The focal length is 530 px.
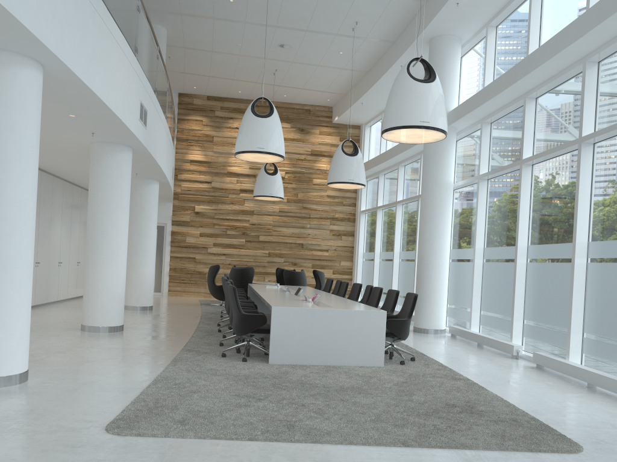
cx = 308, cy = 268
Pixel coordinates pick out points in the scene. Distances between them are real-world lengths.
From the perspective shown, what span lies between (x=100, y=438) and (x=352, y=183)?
28.6ft

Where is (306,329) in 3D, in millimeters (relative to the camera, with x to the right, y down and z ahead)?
(-27, 782, 6791)

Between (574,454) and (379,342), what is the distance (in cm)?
321

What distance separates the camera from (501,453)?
12.7 ft

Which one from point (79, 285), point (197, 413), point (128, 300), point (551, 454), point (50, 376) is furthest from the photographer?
point (79, 285)

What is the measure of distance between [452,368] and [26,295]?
5192 mm

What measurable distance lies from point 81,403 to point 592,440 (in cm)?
424

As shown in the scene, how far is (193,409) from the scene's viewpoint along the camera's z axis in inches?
178

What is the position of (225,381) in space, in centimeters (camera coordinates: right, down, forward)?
(-88, 120, 565)

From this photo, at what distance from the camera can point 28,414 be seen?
4.18m

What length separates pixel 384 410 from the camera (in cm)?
482

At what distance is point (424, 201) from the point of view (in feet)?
36.5

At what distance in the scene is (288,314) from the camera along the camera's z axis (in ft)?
22.1

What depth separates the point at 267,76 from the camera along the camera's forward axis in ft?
51.1

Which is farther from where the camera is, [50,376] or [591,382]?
[591,382]

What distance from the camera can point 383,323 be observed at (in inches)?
274

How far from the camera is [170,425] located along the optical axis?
405 centimetres

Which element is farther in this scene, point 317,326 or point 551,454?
point 317,326

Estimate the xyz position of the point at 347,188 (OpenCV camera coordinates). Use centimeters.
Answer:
(89, -183, 1229)

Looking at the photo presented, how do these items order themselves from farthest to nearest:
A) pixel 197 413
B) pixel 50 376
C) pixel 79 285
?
pixel 79 285 > pixel 50 376 > pixel 197 413

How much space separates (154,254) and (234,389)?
8133 millimetres

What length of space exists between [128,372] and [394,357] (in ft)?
12.4

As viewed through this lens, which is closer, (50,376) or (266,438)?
(266,438)
